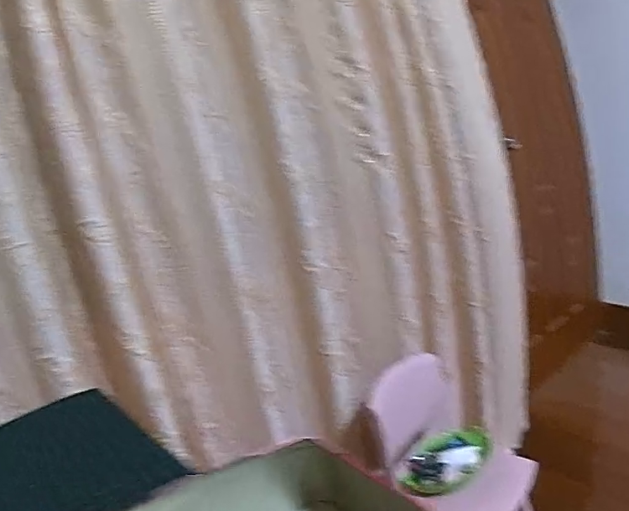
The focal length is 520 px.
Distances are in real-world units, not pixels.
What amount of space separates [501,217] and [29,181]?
110.5 cm

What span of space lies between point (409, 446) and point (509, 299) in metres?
0.516

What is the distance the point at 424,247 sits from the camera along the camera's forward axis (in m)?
1.212

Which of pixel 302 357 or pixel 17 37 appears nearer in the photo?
pixel 17 37

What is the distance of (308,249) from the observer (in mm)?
1008

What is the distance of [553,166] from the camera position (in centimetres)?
189.0

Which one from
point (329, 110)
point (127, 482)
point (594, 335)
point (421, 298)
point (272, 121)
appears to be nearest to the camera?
point (127, 482)

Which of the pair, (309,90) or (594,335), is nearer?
(309,90)

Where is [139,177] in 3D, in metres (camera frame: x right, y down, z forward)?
(-0.277, -0.137, 0.811)

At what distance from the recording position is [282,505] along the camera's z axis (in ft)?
1.074

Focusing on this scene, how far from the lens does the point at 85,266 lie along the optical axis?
2.507ft

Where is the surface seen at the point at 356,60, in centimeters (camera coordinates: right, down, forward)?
(10.1, -42.0, 105.3)

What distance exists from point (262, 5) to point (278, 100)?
0.207m

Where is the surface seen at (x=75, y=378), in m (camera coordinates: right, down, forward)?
(-0.370, 0.181, 0.726)

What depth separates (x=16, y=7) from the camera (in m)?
0.687

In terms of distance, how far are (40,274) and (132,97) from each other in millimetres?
330

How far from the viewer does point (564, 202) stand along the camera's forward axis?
1.942 m

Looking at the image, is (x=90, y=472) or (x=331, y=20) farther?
(x=331, y=20)

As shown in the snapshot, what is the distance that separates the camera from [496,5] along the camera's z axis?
1.736 m

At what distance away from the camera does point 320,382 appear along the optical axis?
3.465 ft

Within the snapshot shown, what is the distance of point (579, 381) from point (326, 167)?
1.456 meters

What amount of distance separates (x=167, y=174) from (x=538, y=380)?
1.608 meters

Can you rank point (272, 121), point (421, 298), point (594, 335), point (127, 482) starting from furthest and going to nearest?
point (594, 335), point (421, 298), point (272, 121), point (127, 482)
